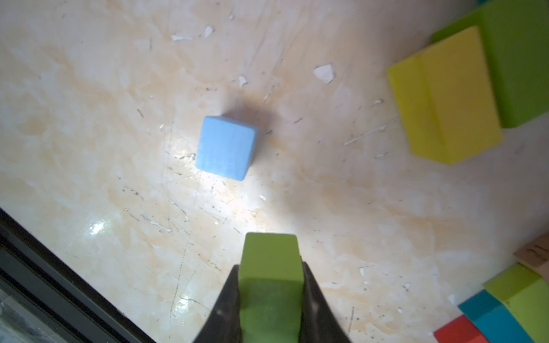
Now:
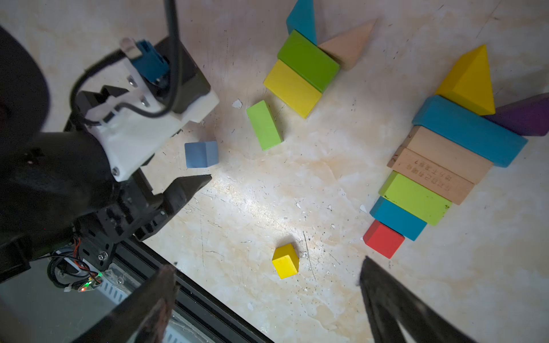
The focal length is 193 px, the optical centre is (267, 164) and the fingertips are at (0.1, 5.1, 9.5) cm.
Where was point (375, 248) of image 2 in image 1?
out of view
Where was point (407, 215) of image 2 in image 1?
[522, 337]
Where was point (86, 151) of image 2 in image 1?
out of view
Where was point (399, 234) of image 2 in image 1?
out of view
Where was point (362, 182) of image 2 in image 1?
[469, 265]
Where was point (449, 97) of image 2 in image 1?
out of view
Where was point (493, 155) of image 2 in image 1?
out of view
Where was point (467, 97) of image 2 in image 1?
out of view
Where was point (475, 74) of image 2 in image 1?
out of view
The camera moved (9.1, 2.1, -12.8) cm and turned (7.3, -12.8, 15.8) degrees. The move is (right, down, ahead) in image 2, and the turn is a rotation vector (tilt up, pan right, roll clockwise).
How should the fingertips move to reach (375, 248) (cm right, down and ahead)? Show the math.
Match in image 1: out of view, so can't triangulate
Estimated depth ≈ 22.4 cm
Right of the camera ≈ 12.5 cm
Down from the camera ≈ 9.1 cm
Offset = (right, down, depth) − fingertips = (12.5, 9.1, 22.4) − (0.1, 5.1, 9.5) = (12.4, 4.0, 12.9) cm
Between the fingers? no
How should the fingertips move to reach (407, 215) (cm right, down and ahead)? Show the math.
Match in image 1: (522, 337)
Lens distortion: small
With the camera's turn undone = (522, 337) rotated by (-7.3, 12.8, -15.8) degrees = (851, 361)
Parallax in x = 851 − 407 = 444 px
Pixels from centre = 851 − 267 = 584 px
Depth = (focal length × move right − pixels from centre × move ahead) / parallax = (193 × 9.1 − 584 × (-12.8)) / 444 = (1756.3 − (-7475.2)) / 444 = 9231.5 / 444 = 20.8 cm
Right of the camera ≈ 15.1 cm
Down from the camera ≈ 5.2 cm
Offset = (right, down, depth) − fingertips = (15.1, 5.2, 20.8) − (0.1, 5.1, 9.5) = (15.0, 0.1, 11.3) cm
Between the fingers? no
